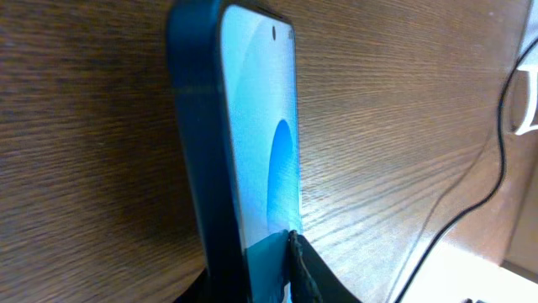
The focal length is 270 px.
Where's the phone relative to you, gripper frame, all three ways? -> left by 0.3 inches, up by 2.7 inches and back by 0.4 inches
